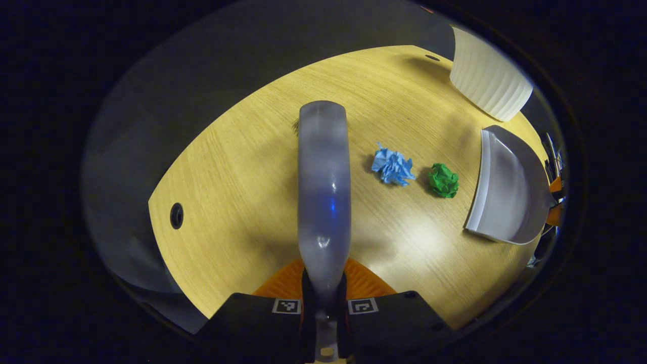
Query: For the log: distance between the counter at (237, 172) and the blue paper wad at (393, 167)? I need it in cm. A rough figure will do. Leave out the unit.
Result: 21
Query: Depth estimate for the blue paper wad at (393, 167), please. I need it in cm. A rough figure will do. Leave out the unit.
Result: 16
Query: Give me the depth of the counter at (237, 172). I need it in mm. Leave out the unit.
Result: 217
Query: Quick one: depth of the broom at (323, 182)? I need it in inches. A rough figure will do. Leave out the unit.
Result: 4
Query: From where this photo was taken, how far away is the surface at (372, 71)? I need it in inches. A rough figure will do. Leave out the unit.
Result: 10
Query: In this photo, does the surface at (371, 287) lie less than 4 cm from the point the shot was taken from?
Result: no
